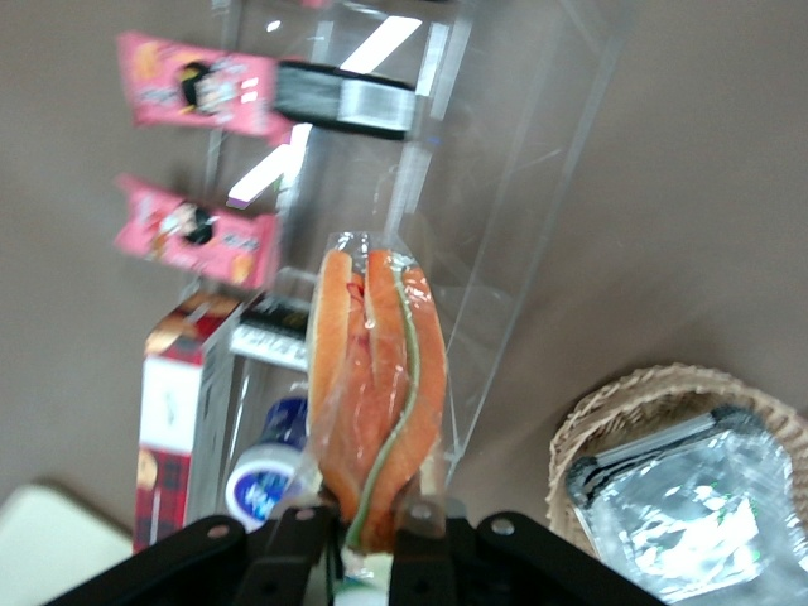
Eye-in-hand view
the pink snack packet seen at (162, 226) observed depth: 0.35m
